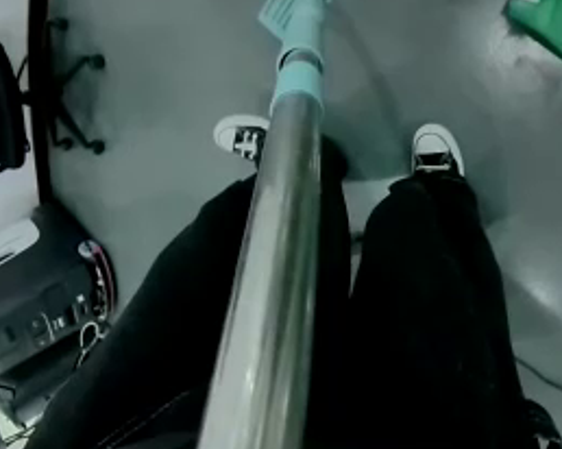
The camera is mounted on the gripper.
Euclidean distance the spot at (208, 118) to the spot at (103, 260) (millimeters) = 1161
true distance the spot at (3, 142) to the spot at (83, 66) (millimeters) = 435
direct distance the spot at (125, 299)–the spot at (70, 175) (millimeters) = 775
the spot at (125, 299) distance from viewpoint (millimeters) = 1733
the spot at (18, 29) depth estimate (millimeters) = 1157
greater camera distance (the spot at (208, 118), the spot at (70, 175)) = spot at (70, 175)
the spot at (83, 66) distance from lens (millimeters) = 1127
